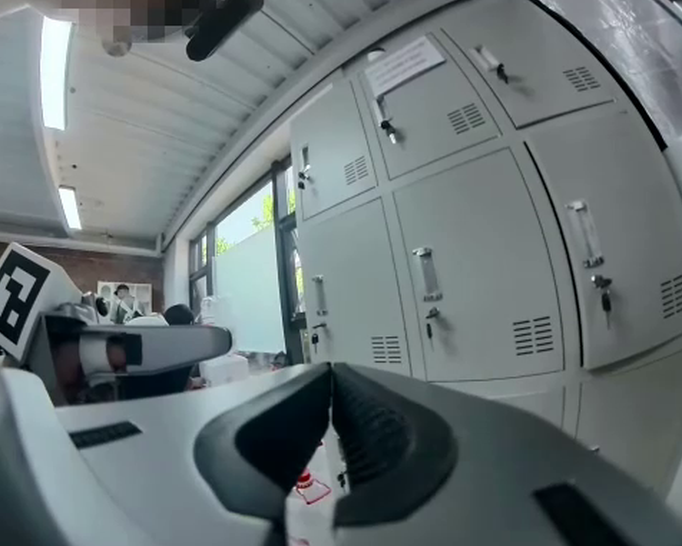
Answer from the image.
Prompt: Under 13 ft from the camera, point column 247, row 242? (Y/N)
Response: Y

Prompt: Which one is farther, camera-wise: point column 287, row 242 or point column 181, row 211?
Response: point column 181, row 211

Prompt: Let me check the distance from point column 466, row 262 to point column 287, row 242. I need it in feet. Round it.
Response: approximately 5 ft

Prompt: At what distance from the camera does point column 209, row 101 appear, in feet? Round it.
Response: approximately 4 ft

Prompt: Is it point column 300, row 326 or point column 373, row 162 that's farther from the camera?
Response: point column 300, row 326

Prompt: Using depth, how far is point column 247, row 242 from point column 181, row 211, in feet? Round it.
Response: approximately 5 ft

